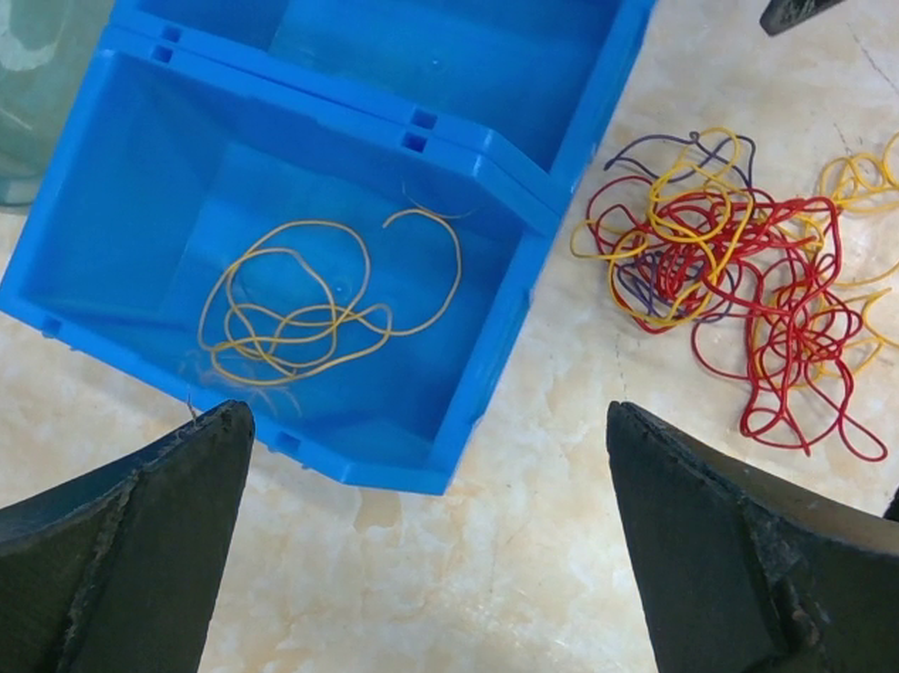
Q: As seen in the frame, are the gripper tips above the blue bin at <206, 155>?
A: no
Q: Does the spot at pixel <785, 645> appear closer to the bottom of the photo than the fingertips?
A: yes
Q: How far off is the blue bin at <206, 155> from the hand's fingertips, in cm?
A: 30.4 cm
